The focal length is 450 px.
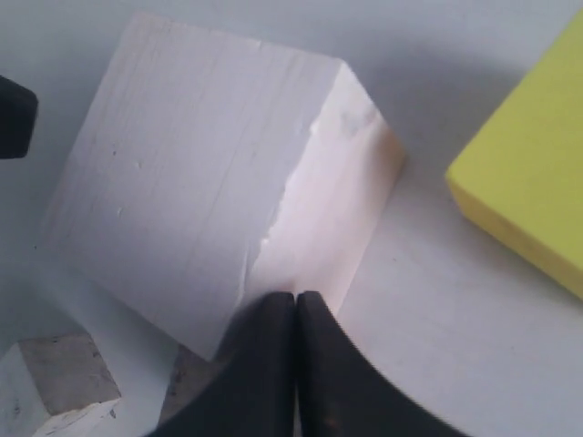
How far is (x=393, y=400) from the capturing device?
0.070 m

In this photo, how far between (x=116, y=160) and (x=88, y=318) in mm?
135

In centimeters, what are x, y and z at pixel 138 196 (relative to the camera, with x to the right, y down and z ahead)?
(-4.2, -0.1, 12.6)

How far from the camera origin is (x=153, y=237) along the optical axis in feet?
0.397

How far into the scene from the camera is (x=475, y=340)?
156 mm

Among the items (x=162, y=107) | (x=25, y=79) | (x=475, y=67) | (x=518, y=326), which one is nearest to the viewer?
(x=162, y=107)

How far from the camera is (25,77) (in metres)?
0.296

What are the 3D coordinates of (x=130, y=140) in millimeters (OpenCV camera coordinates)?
(-46, -17, 131)

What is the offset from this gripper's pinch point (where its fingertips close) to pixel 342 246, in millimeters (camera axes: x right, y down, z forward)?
(16, -18, 34)

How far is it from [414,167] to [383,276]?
4.4 centimetres

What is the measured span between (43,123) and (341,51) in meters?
0.193

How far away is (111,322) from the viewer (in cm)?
22.6

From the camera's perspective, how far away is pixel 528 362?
14.9 cm

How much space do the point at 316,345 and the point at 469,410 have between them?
9.6 cm

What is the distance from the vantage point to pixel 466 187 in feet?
0.365

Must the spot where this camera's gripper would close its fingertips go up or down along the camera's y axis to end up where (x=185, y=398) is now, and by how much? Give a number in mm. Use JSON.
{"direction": "down", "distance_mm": 28}

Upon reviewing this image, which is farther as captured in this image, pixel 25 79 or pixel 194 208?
pixel 25 79

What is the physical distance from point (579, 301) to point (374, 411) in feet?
0.374

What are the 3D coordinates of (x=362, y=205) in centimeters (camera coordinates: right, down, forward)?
(2.5, 0.2, 15.7)

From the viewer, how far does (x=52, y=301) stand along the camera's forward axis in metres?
0.247

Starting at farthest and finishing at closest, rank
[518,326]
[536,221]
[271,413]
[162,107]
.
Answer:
[518,326]
[162,107]
[536,221]
[271,413]

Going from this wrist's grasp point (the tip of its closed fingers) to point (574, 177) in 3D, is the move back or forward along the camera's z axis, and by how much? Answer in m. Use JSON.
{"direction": "back", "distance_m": 0.018}

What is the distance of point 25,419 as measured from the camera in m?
0.184

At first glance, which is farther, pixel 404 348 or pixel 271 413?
pixel 404 348

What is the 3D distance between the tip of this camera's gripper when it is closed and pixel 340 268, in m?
0.045

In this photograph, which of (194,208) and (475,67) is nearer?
(194,208)

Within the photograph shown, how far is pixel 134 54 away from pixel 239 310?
0.274 feet
